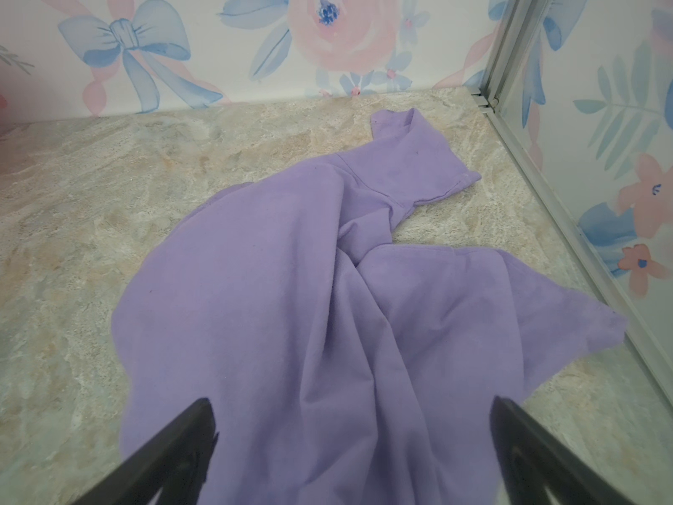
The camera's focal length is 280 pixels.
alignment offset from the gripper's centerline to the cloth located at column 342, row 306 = left: 0.006 metres and down: 0.038 metres
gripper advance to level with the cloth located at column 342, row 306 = 0.104 metres
